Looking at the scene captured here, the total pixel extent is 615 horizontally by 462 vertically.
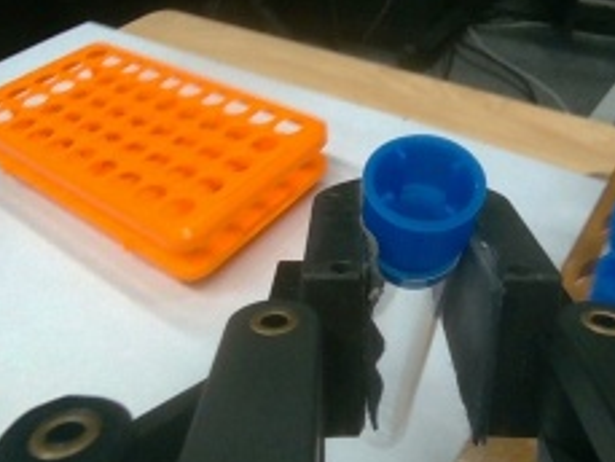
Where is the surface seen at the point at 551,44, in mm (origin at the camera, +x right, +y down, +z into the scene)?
(788, -602, 1798)

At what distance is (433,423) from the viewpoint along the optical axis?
0.26 metres

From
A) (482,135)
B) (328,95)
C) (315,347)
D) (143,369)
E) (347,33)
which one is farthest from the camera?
(347,33)

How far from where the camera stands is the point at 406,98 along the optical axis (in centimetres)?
49.6

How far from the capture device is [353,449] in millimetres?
254

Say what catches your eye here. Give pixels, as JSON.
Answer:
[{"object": "clear tube", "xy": [406, 350]}]

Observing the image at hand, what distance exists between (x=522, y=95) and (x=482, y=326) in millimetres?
1684

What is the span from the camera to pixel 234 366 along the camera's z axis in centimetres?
6.5

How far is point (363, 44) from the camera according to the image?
1.65 m

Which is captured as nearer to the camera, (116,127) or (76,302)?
(76,302)

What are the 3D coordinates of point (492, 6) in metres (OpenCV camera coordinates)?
(0.664, -0.803, 2.006)

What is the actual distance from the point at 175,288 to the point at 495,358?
27.7 centimetres

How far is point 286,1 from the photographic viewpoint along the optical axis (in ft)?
5.32

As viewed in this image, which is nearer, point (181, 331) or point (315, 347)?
point (315, 347)

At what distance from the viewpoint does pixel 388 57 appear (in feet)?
5.51

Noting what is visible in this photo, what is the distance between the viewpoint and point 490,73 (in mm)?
1707

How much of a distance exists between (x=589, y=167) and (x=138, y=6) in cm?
136.5
